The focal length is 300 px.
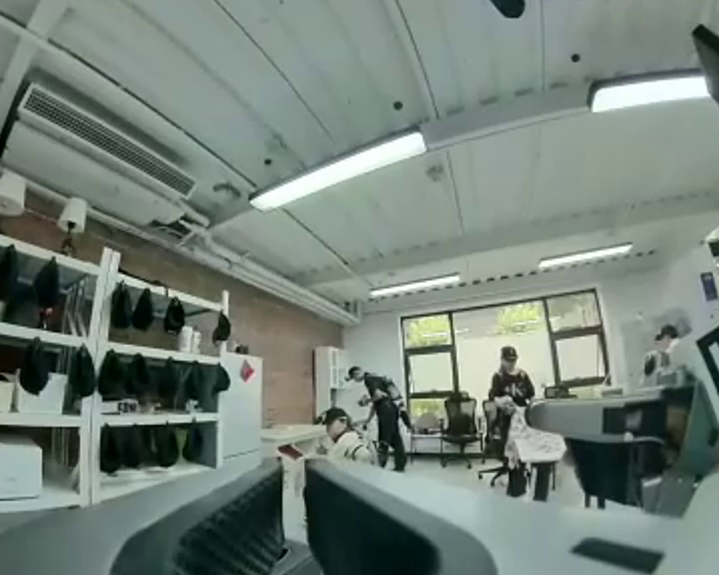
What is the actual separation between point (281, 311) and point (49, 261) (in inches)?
138.85

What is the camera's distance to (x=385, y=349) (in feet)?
19.754

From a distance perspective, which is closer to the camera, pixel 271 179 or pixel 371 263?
pixel 271 179

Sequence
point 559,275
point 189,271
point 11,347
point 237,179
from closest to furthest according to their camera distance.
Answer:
point 11,347
point 237,179
point 189,271
point 559,275

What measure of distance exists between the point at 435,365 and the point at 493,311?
1.523m

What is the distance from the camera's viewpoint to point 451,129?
2053 mm

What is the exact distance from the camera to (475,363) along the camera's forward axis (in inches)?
225.27

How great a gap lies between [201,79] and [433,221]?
108.99 inches

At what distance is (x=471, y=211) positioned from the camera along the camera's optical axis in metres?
3.390

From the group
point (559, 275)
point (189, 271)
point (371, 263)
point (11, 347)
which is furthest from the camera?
point (559, 275)

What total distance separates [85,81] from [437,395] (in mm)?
6571

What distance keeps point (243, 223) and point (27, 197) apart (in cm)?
215.2

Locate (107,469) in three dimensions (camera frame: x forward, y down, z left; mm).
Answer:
(1169, 1067, 1414)

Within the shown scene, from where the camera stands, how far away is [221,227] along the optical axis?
277.4cm

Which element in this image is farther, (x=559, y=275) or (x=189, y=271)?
(x=559, y=275)

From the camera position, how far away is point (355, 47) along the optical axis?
5.073ft

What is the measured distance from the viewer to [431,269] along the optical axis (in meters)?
4.952

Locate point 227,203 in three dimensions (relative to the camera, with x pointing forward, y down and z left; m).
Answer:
(2.776, -0.870, 1.292)

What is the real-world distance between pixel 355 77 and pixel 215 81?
88.7 centimetres

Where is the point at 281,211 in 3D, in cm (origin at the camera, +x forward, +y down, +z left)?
(309.5, -82.4, 80.9)

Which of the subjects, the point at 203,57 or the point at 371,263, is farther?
the point at 371,263

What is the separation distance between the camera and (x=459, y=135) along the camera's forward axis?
2024 millimetres

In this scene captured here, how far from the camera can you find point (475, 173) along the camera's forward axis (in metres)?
2.769
